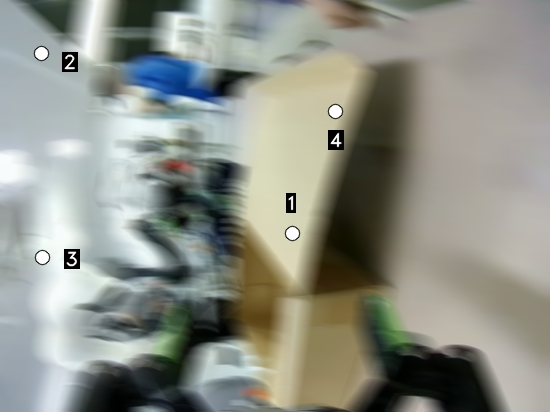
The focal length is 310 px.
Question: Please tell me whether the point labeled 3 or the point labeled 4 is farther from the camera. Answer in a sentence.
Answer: The point labeled 3 is further away.

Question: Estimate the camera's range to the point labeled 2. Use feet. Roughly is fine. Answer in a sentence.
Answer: I'd say 8 ft.

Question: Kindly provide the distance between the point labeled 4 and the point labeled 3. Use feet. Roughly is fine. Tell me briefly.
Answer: 12 ft

